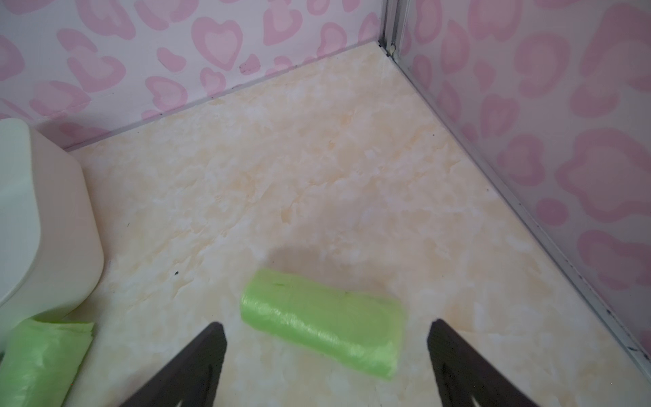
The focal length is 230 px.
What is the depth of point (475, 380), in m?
0.07
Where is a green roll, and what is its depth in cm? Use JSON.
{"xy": [351, 325], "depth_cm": 18.6}
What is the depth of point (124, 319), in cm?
24.8
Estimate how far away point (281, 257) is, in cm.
26.4
